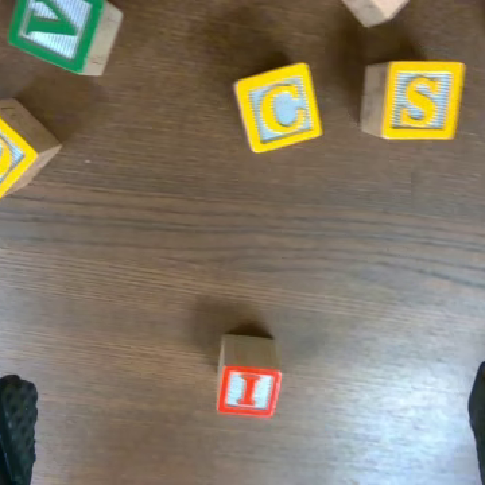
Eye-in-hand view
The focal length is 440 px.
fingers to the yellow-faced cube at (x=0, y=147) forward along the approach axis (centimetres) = 10.9
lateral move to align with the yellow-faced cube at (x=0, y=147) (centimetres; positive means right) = -9.8
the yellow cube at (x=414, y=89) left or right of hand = right
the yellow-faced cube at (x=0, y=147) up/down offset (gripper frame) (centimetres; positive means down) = -2.8
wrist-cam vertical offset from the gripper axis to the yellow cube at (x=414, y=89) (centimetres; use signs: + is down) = -5.0
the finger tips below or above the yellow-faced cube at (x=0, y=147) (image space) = below
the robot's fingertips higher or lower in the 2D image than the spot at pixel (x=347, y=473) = higher
